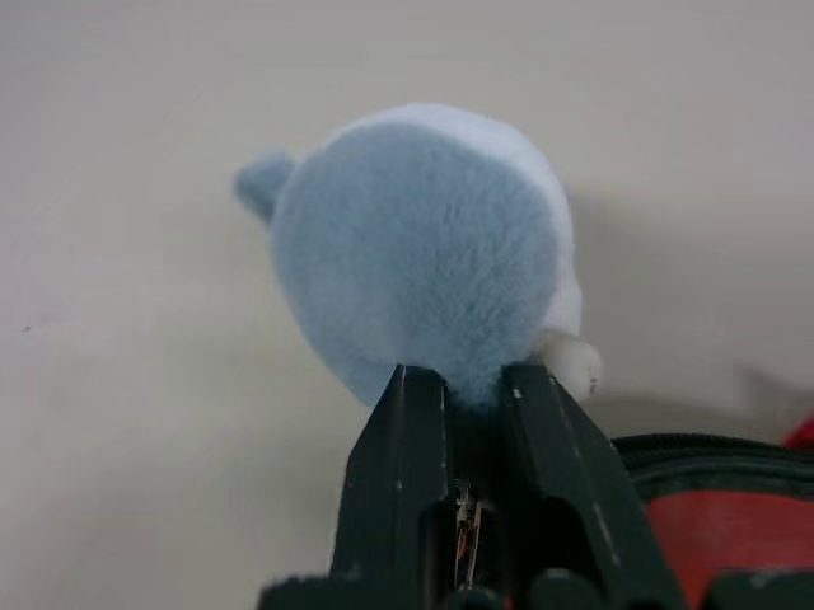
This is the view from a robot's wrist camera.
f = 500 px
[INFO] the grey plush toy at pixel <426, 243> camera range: 8.0 cm
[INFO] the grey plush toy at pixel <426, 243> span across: 5.3 cm
